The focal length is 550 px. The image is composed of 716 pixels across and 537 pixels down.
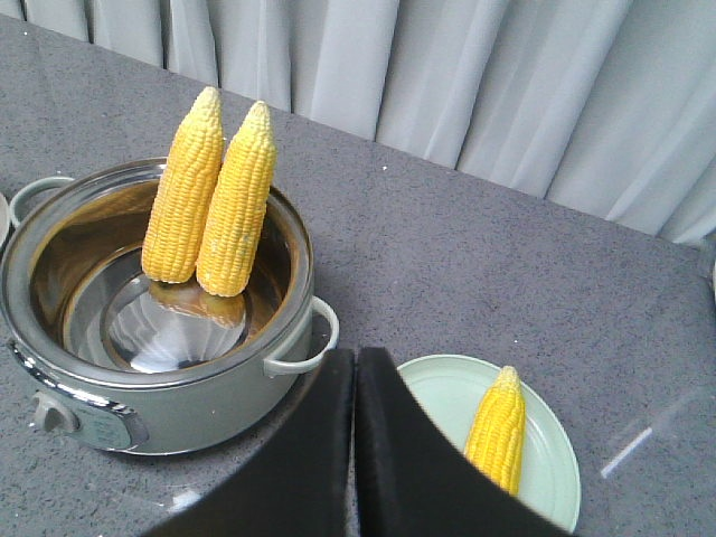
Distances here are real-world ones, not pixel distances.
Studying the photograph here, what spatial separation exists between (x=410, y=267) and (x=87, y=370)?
37.6cm

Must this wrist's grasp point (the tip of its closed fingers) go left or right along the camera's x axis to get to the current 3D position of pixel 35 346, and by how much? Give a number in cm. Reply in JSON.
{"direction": "left", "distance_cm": 22.0}

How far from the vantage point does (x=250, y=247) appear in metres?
0.49

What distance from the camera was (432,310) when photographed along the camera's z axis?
616mm

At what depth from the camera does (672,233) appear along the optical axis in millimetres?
742

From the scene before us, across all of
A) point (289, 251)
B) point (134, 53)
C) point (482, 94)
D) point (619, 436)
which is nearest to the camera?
point (289, 251)

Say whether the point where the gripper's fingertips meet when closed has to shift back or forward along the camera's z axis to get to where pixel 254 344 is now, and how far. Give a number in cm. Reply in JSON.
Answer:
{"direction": "forward", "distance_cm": 28.6}

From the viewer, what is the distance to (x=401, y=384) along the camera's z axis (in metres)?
0.10

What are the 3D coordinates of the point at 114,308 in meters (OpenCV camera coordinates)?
(-0.216, 0.051, 0.494)

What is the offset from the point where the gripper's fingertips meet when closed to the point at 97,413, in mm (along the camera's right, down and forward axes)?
(-179, 81, 262)

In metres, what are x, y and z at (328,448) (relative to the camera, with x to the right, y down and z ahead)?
(-0.004, 0.028, 0.078)

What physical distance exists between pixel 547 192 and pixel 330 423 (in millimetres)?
743

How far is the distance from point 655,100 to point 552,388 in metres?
0.36

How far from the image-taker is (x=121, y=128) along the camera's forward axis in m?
0.75

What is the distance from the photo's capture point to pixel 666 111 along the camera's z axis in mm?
648

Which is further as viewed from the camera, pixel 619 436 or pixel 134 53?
pixel 134 53

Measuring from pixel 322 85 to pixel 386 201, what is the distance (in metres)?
0.19

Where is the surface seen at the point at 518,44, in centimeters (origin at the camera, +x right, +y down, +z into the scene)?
(18.7, -24.2, 65.2)

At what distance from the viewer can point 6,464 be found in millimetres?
452

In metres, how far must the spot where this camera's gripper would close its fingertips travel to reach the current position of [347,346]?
0.45

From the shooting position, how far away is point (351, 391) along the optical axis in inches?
3.77

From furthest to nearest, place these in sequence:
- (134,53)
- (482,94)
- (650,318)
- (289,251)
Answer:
1. (134,53)
2. (482,94)
3. (650,318)
4. (289,251)

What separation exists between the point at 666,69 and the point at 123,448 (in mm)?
655

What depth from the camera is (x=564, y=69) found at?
2.121 ft

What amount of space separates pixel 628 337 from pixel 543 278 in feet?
0.37

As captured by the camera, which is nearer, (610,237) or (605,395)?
(605,395)

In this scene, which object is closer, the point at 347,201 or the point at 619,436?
the point at 619,436
